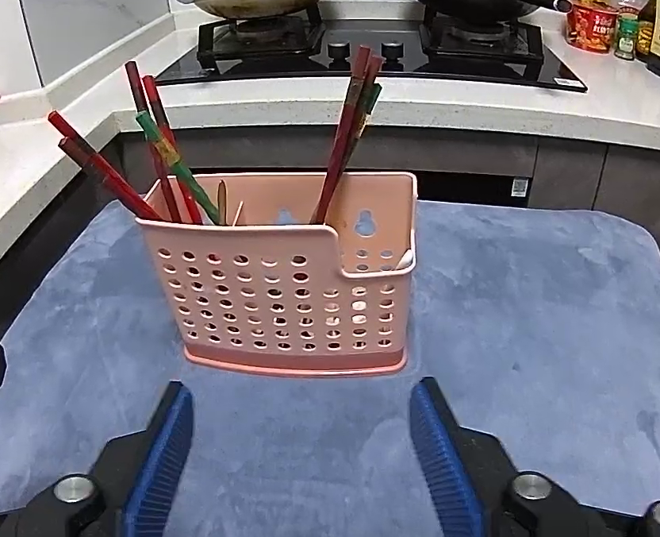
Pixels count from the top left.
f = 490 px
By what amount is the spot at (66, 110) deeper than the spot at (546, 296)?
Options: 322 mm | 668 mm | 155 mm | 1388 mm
322 mm
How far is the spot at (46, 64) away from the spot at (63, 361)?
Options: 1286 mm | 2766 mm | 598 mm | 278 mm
598 mm
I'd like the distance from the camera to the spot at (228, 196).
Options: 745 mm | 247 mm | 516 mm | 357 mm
357 mm
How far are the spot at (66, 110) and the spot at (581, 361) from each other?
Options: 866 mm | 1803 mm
866 mm
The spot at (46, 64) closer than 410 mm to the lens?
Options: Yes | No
No
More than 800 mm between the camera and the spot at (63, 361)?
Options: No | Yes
No
